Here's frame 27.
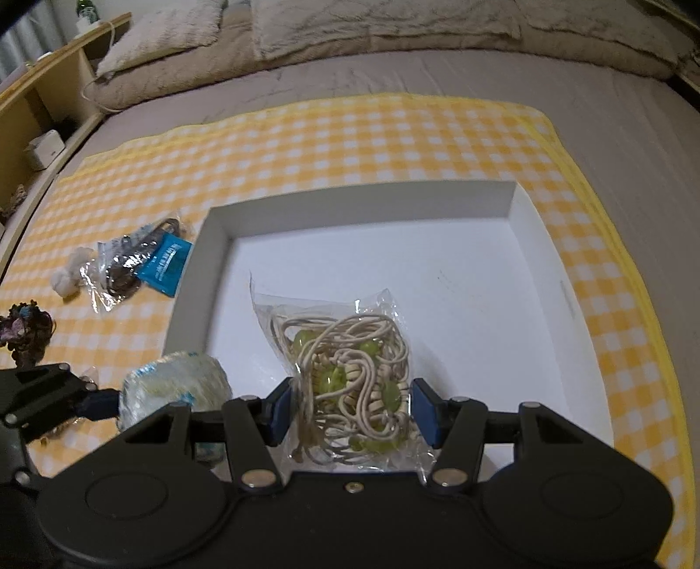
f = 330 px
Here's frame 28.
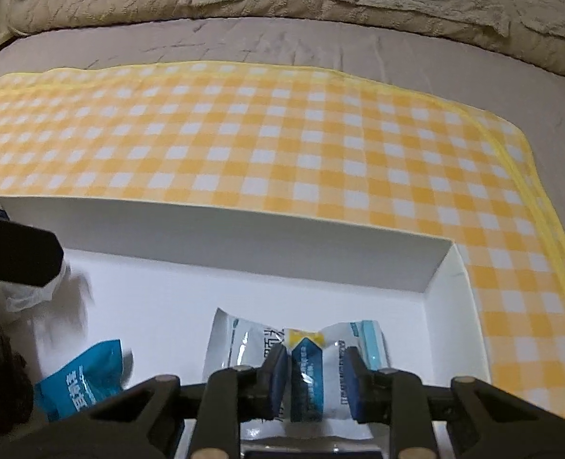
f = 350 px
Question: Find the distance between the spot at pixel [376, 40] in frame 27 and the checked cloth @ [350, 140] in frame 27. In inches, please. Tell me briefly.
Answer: Approximately 18.1in.

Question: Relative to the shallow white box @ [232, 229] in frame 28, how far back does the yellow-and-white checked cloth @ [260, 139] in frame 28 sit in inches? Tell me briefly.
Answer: Something like 4.5in.

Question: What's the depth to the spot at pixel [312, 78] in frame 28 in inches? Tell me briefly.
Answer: It's 15.6in away.

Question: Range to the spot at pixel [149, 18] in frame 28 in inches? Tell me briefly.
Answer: The depth is 24.3in.

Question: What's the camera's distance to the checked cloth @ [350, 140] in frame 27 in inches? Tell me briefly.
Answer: Close to 16.3in.

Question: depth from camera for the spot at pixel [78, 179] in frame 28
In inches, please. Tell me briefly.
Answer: Roughly 11.0in.

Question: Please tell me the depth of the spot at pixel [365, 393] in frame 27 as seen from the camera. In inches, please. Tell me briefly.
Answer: It's about 5.4in away.

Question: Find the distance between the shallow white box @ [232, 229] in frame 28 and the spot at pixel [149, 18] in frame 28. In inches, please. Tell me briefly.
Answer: ~26.5in

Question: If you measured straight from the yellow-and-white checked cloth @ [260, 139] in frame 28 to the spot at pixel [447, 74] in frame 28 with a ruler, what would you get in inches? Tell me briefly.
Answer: The distance is about 13.8in.

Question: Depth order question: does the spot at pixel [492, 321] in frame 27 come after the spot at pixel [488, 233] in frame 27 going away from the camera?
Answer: nope

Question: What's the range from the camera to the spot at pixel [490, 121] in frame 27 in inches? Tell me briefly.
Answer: Depth: 16.5in.

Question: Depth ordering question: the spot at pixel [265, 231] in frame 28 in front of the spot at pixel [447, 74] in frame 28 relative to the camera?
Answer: yep

